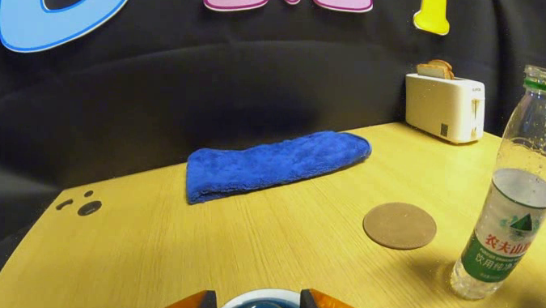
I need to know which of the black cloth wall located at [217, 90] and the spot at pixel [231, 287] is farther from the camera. the black cloth wall located at [217, 90]
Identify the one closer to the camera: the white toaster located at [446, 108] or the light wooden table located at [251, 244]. the light wooden table
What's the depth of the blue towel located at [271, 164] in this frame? ~453 millimetres
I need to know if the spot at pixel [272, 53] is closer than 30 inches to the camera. yep
